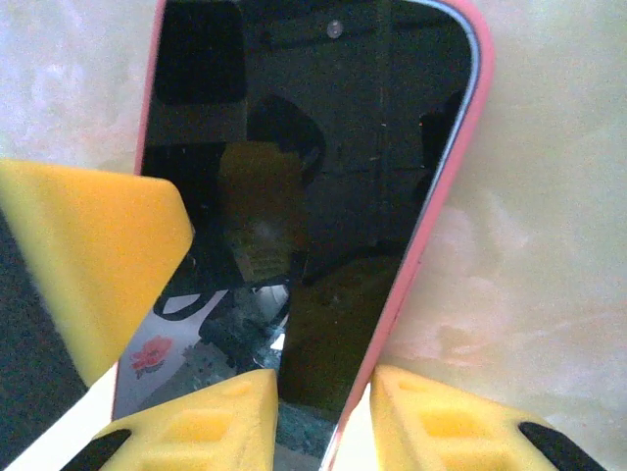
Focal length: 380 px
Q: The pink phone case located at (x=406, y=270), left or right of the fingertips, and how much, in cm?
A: Right 1.7 cm.
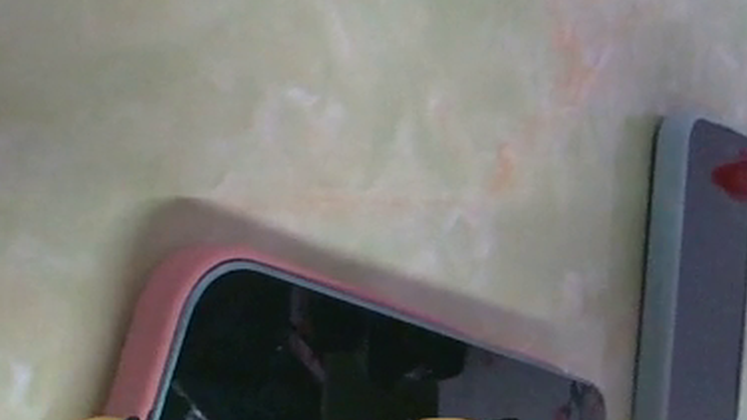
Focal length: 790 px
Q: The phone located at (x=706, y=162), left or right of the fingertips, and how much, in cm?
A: Right 15.5 cm.
